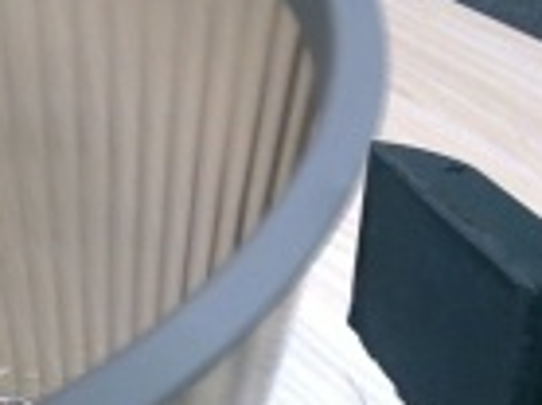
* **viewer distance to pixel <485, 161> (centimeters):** 51.5
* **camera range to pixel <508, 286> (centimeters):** 7.9
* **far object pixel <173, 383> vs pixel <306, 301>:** pixel <306, 301>
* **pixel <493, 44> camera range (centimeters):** 60.3
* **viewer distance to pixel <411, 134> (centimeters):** 52.8
